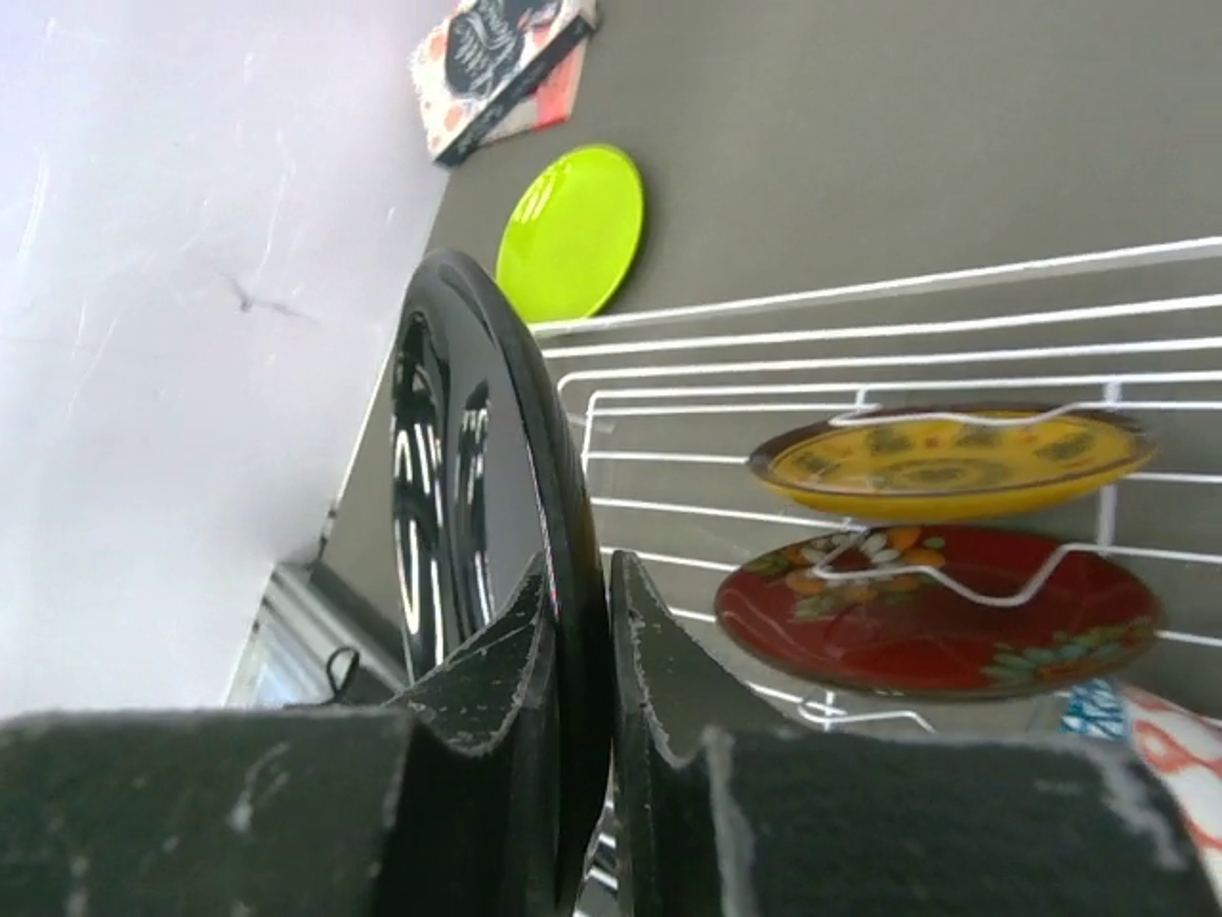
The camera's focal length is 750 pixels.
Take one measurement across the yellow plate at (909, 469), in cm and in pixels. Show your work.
Real size ≈ 14.6 cm
Opposite edges: (749, 463), (1144, 463)
Size in the image = 1144 − 749 = 395 px
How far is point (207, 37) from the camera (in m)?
0.628
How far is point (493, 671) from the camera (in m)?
0.087
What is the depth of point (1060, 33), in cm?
37.4
